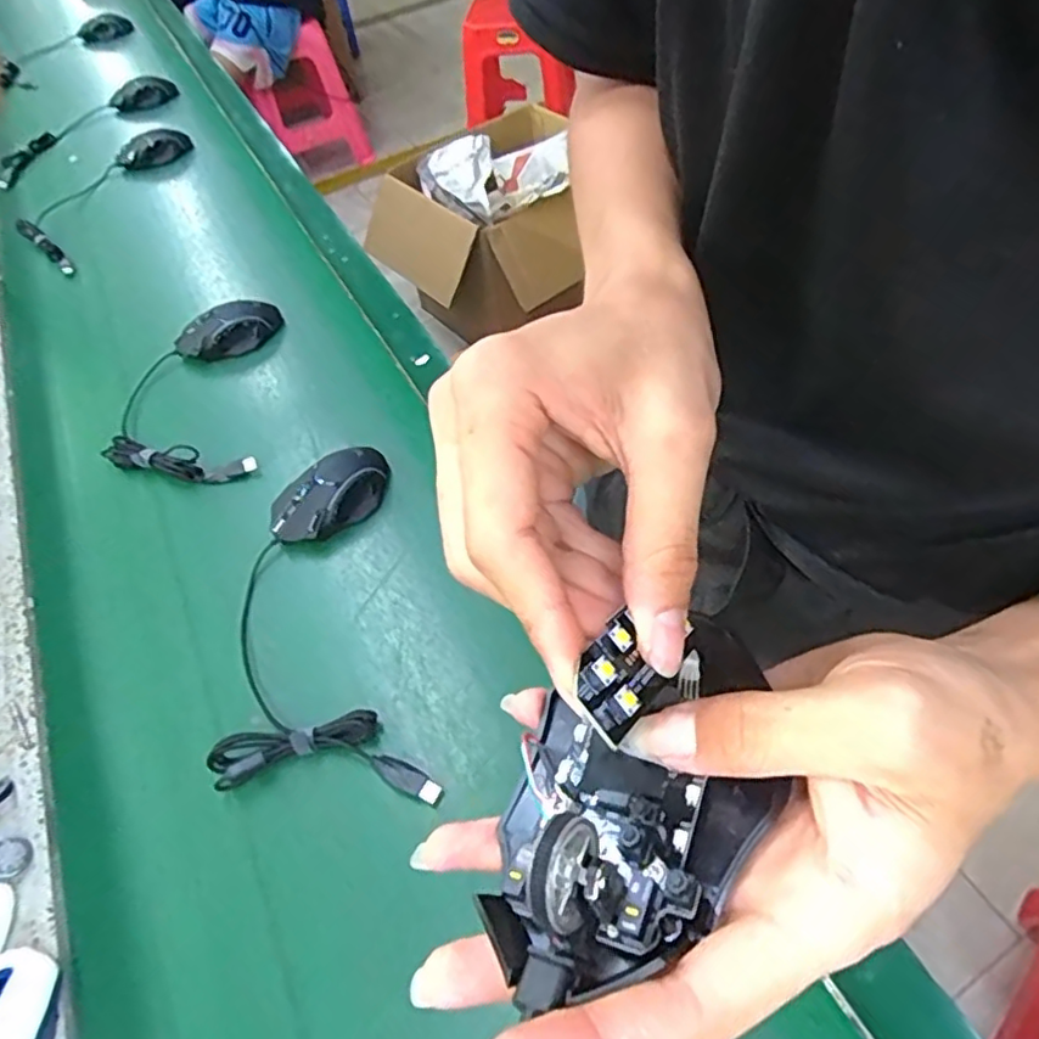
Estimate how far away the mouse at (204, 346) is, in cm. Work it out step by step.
Endpoints: (229, 300), (195, 484)
Actual span ≈ 20.5 cm
Apparent span = √((229 − 195)² + (484 − 300)²) = 187 px
Focal length ≈ 710 px
Depth = focal length × actual span ÷ apparent span = 710 × 20.5 ÷ 187 = 77.8 cm
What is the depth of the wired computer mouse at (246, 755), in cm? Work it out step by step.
Endpoints: (373, 447), (373, 772)
Actual span ≈ 26.3 cm
Apparent span = 772 − 447 = 325 px
Depth = focal length × actual span ÷ apparent span = 710 × 26.3 ÷ 325 = 57.5 cm
